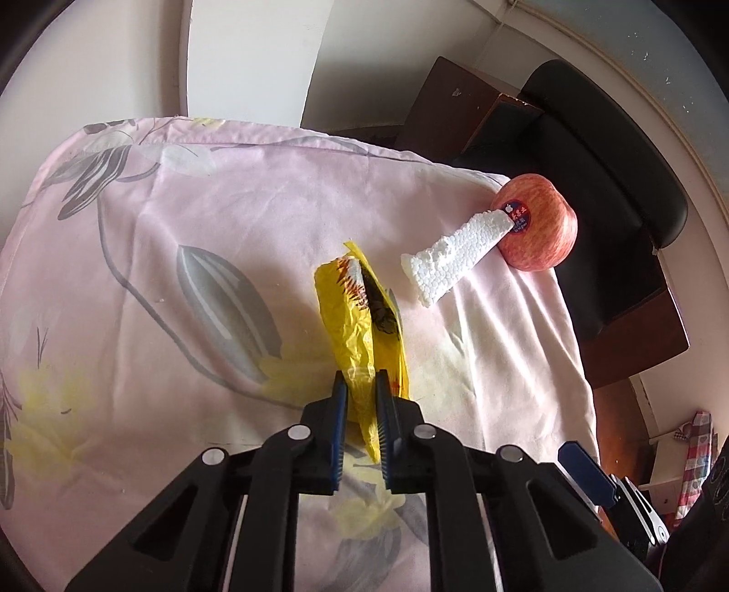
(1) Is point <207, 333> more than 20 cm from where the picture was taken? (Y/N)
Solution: N
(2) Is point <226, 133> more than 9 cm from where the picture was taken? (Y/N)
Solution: Y
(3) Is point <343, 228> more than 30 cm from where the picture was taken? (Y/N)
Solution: N
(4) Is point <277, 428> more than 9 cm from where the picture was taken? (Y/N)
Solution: Y
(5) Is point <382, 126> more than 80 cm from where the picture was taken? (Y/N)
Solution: Y
